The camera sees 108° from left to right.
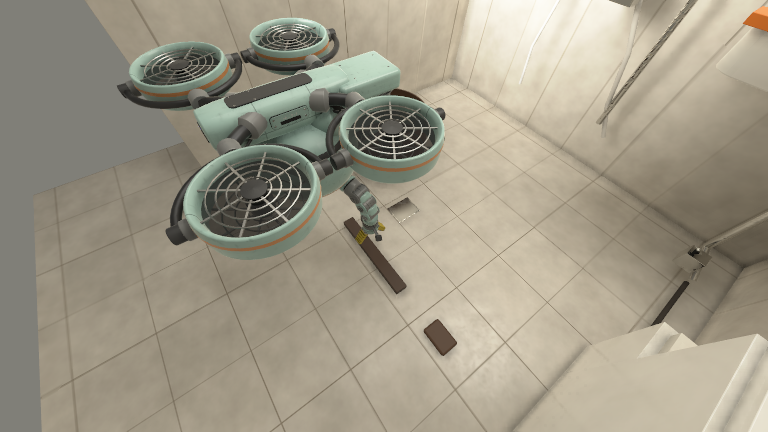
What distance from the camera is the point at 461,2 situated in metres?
1.96

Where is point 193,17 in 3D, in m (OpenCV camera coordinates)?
(-0.801, -0.835, 1.186)

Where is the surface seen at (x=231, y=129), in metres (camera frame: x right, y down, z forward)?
(-0.346, -0.196, 0.639)

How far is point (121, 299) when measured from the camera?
1.28 m

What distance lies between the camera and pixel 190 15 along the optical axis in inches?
46.29

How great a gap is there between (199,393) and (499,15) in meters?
2.61

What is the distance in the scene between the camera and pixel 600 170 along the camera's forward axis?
5.924ft

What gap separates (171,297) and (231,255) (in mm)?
1122

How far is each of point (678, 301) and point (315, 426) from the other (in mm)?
1729

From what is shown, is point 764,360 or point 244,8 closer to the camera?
point 764,360

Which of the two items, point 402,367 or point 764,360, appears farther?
point 402,367

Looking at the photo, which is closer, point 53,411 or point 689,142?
point 53,411

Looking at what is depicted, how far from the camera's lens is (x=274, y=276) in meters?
1.37

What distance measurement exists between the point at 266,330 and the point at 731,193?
89.77 inches

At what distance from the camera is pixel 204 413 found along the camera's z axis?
3.452ft

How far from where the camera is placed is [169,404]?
1.06 meters

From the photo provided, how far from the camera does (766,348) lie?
1.814ft

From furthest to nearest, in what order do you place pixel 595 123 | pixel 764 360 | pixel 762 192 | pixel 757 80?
pixel 595 123
pixel 762 192
pixel 757 80
pixel 764 360

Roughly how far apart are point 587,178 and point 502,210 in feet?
2.18

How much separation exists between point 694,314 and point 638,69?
1170 mm

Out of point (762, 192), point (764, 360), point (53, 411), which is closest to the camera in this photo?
point (764, 360)

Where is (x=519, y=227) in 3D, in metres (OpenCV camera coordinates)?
(0.754, 0.064, 1.568)

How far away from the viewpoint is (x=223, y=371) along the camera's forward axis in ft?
3.71
